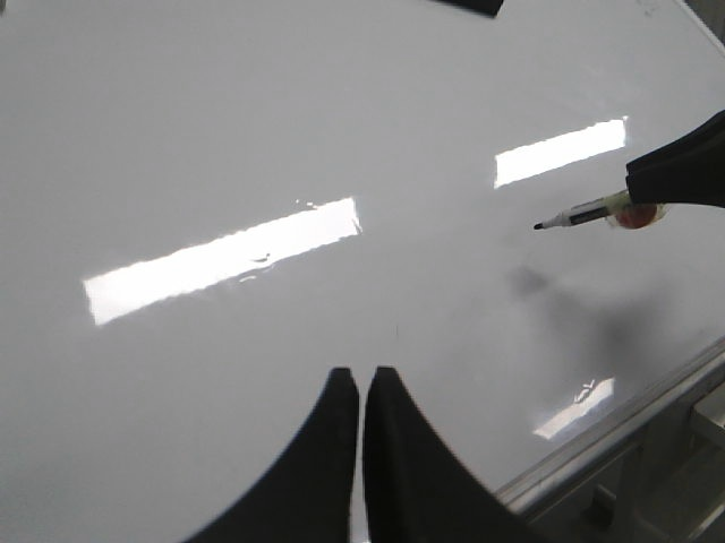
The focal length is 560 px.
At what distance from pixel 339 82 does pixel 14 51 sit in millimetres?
240

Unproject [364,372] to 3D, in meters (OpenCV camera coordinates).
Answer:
(0.001, 0.084, 0.379)

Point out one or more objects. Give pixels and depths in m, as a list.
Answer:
- whiteboard (227,136): 0.419 m
- marker (578,214): 0.420 m

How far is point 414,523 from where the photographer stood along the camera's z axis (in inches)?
2.51

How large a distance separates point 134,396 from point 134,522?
0.215 ft

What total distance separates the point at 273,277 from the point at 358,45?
247 mm

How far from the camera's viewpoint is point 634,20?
690 mm

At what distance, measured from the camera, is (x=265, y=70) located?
459 millimetres

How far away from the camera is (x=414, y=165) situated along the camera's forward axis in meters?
0.475

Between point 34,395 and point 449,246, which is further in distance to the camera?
point 449,246

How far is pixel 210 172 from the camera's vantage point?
0.402 metres

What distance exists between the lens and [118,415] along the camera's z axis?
0.316 m

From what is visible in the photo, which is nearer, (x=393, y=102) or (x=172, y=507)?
(x=172, y=507)

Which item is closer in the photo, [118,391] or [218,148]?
[118,391]

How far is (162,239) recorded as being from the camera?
0.369m

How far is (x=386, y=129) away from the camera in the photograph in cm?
48.1

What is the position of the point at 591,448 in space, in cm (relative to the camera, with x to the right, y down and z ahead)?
(16.5, 14.4, 40.7)

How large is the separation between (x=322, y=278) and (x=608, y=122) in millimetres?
379
